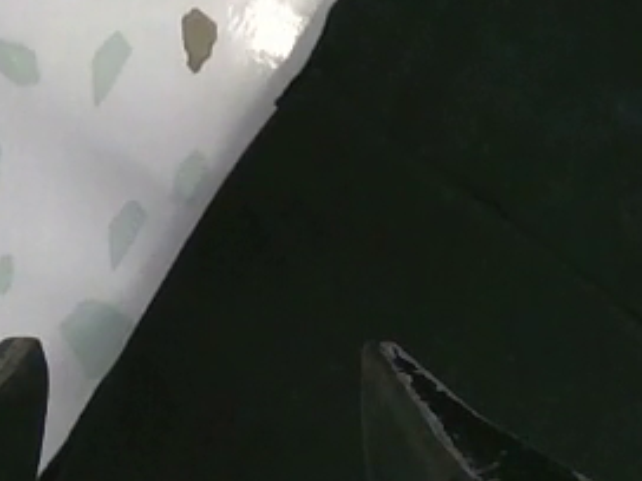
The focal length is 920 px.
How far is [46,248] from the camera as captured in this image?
19.1cm

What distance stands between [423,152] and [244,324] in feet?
0.18

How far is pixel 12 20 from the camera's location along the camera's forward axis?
0.588 feet

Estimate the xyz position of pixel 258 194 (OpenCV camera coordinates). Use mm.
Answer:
(-14, -10, 195)

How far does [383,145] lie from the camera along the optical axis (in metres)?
0.20

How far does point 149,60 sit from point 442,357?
0.09 meters

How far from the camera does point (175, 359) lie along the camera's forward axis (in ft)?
0.66

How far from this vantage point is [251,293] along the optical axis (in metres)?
0.20

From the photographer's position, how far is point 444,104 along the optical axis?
197 mm

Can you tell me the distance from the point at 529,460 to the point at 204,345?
0.11 metres

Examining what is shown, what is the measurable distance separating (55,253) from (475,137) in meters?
0.09

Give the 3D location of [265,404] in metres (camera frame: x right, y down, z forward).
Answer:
(-0.013, 0.036, 0.206)

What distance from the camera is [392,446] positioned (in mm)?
121

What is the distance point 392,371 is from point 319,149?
3.01 inches

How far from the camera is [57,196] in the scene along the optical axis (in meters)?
0.19

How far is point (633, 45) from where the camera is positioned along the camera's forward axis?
0.20m

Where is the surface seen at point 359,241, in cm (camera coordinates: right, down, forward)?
(0.8, 0.0, 20.1)

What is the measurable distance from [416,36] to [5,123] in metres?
0.09
